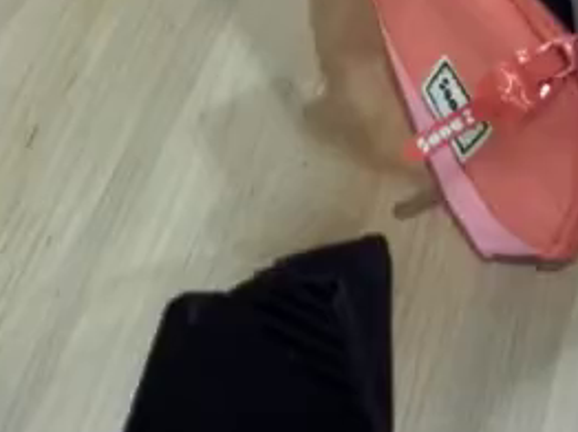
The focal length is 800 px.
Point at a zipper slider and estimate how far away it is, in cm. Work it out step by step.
Location: (519, 84)
Edge pixels: (479, 80), (514, 122)
Size in pixels = sqrt((514 - 479)**2 + (122 - 80)**2) = 55 px
Real size ~ 1.9 cm
Depth = focal length * real size / size in pixels = 800 * 1.9 / 55 = 27.6 cm
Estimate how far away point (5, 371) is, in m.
0.305
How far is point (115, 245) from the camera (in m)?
0.325
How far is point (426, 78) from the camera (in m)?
0.318
